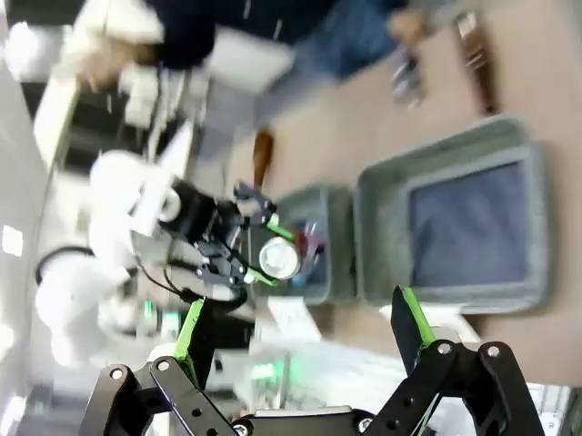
How far is the spot at pixel (255, 162) from me, looking through this camera? Reply in plain English.
=> About 3.3 ft from the camera.
What's the range from the camera to the spot at pixel (309, 188)? Reply in plain English.
=> 2.1 ft from the camera.
I'd like the distance from the camera to the spot at pixel (84, 385). Reply in plain English.
=> Depth: 14.3 ft.
Estimate how far from the lens the spot at pixel (83, 122) is. Reply in plain English.
=> Estimated at 14.9 ft.
As seen in the photo, which lies farther from the camera: the spot at pixel (25, 252) or the spot at pixel (337, 366)? Reply in plain English.
=> The spot at pixel (25, 252) is the more distant one.
Camera-to-spot at pixel (30, 190) range? Reply in plain English.
=> 12.6 ft or so.
